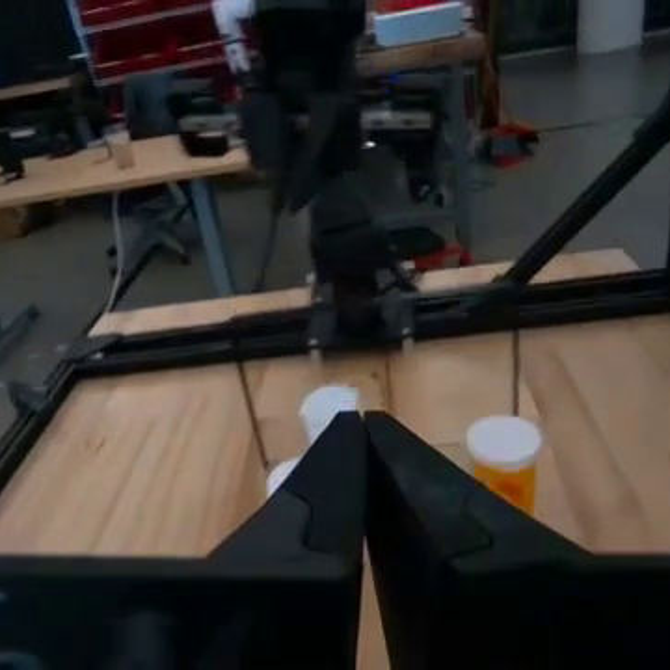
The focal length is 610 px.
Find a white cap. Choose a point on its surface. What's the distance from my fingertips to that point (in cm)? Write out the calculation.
Where the fingertips would meet: pixel (371, 445), depth ~ 11.0 cm
White cap: pixel (503, 436), depth ~ 38.5 cm
Forward = object depth - fingertip depth = 38.5 - 11.0 = 27.5 cm
Right of the fingertips ~ 11.0 cm
Down from the fingertips ~ 4.2 cm
Distance = sqrt(forward**2 + right**2 + down**2) = sqrt(27.5**2 + 11.0**2 + 4.2**2) = 29.9 cm
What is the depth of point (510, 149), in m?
4.230
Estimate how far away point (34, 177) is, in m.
2.450
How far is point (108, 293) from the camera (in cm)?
331.3
